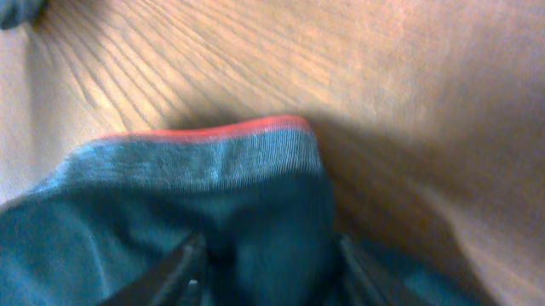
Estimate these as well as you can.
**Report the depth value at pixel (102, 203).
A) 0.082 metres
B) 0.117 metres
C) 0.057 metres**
B) 0.117 metres

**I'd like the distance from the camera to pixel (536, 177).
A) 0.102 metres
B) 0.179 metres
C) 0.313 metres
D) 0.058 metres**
A) 0.102 metres

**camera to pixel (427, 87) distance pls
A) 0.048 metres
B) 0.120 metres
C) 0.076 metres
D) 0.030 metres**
B) 0.120 metres

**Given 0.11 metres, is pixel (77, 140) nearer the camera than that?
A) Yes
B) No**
B) No

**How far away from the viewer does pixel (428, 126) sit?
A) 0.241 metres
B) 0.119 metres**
B) 0.119 metres

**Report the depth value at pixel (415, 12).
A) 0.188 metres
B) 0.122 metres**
B) 0.122 metres

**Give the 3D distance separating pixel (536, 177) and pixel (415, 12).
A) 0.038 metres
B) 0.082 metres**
B) 0.082 metres

